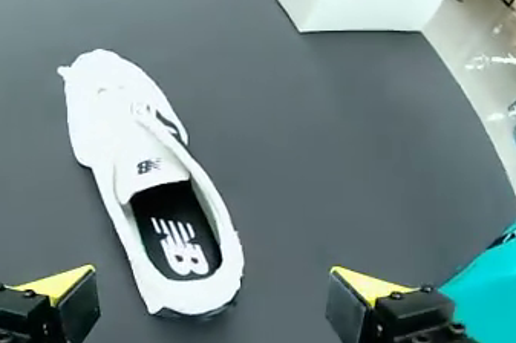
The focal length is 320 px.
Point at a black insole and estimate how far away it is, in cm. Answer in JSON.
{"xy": [179, 242], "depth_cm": 25.9}
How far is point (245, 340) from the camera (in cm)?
26.2
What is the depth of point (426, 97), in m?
0.435
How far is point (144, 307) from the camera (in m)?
0.265
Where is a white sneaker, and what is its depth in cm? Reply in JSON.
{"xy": [169, 215], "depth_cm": 26.9}
